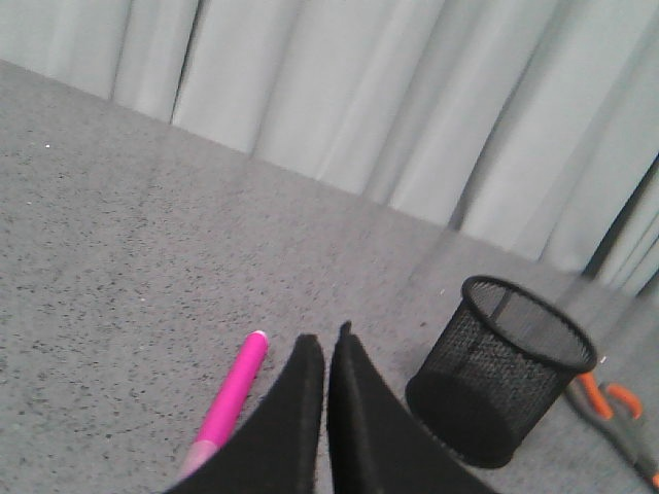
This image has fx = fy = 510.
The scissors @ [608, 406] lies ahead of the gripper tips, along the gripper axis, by 26 cm.
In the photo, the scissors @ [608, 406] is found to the right of the gripper.
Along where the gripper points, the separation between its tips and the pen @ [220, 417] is 12 cm.
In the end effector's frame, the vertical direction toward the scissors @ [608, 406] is down.
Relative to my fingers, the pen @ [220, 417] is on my left.
